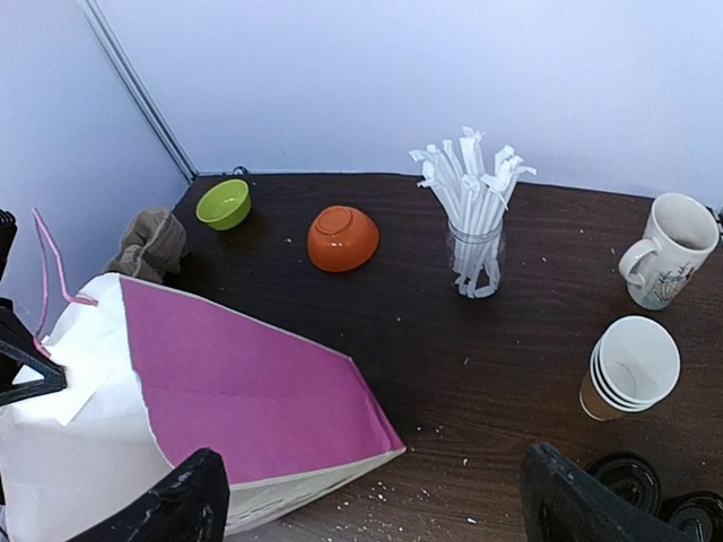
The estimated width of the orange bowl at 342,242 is 4in.
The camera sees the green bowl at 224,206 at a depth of 29in.
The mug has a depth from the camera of 14in.
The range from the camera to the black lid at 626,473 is 9in.
